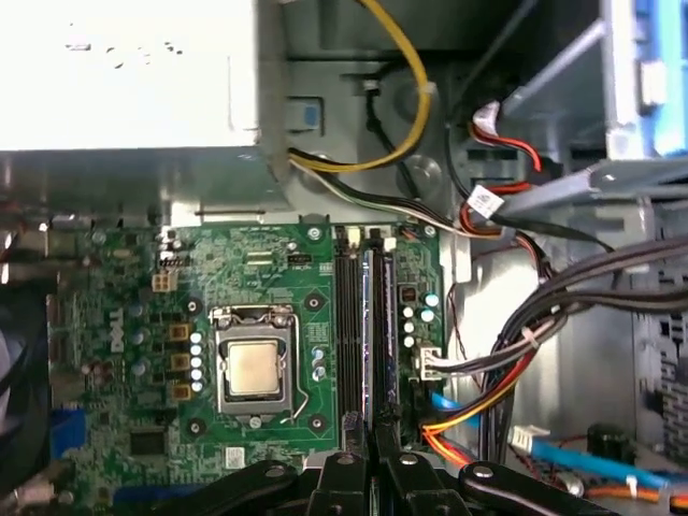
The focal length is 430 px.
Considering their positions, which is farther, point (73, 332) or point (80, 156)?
point (73, 332)

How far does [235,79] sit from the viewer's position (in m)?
0.12

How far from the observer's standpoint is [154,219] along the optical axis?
0.874 feet

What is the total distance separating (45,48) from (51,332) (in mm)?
194

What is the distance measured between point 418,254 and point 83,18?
20.3cm

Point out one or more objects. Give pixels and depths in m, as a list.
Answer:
- CPU socket [255,369]: 0.258 m

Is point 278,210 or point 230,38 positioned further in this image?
point 278,210

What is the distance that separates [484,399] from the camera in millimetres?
219

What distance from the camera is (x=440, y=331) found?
0.888 ft

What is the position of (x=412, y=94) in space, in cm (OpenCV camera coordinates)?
(4.6, -11.2, 28.1)

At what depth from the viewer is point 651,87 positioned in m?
0.12

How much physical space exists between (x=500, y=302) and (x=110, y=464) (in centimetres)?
26.9

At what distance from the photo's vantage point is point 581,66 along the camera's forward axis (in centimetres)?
16.0

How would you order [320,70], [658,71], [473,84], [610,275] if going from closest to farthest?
1. [658,71]
2. [610,275]
3. [473,84]
4. [320,70]

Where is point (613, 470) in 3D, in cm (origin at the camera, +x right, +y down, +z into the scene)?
(14.2, 10.9, 22.1)

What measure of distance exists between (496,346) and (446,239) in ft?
0.26

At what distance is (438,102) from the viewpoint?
0.28 m

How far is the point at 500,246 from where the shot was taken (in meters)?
0.28
